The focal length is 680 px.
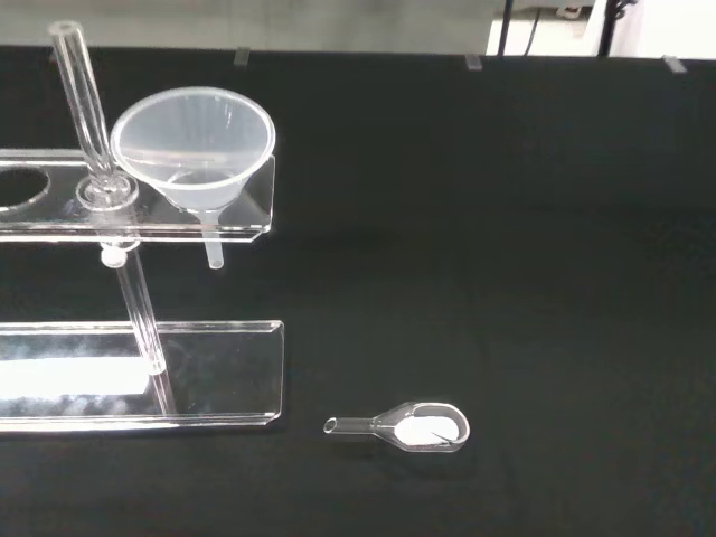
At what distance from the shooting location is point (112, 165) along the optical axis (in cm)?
40.6

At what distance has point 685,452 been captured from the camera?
51.6 centimetres

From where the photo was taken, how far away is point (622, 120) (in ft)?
2.767

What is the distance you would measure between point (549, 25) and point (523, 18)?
0.465 feet

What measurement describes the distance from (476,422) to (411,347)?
3.31 inches

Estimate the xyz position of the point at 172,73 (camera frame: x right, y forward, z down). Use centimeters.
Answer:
(-23.7, 86.6, -24.8)

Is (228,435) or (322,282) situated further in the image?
(322,282)

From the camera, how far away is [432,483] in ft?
1.593

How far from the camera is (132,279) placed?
459 millimetres

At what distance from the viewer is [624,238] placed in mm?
686

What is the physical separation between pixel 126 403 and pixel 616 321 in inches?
16.31

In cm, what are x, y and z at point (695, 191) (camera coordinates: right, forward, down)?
(36.2, 74.7, -8.4)

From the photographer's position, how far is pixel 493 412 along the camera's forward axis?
1.742 feet

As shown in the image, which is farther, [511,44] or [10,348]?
[511,44]

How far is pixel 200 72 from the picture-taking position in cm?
87.2

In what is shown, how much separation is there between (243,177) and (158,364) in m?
0.220

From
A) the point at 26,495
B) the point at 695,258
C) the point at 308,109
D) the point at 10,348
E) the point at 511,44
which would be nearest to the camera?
the point at 26,495

